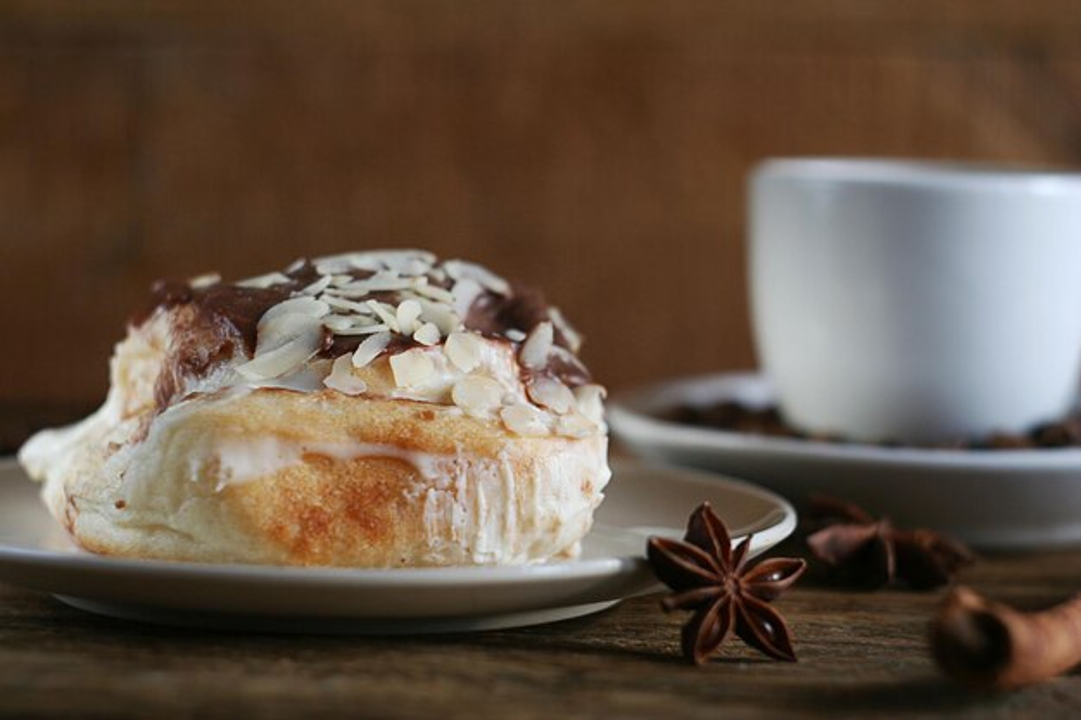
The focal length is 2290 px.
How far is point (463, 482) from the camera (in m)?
0.403
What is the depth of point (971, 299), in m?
0.548
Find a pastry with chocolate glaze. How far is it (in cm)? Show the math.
Position in the image: (335, 422)
Edge pixels: (19, 453), (600, 406)
Size in the image = √((600 - 19)² + (453 - 406)²) = 583 px
True size ≈ 10.4 cm
Distance from the camera = focal length × true size / size in the image = 2290 × 10.4 / 583 = 40.9 cm
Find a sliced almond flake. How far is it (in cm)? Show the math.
Position in the image: (282, 358)
Edge pixels: (244, 375), (322, 339)
Size in the image = √((322 - 244)² + (375 - 339)²) = 86 px
True size ≈ 1.5 cm
Distance from the camera = focal length × true size / size in the image = 2290 × 1.5 / 86 = 39.9 cm
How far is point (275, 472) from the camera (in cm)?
39.4
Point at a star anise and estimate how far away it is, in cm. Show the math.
Position in the image: (879, 548)
Edge pixels: (809, 525), (973, 562)
Size in the image = √((973 - 809)² + (562 - 525)²) = 168 px
True size ≈ 3.5 cm
Distance from the camera = focal length × true size / size in the image = 2290 × 3.5 / 168 = 47.7 cm
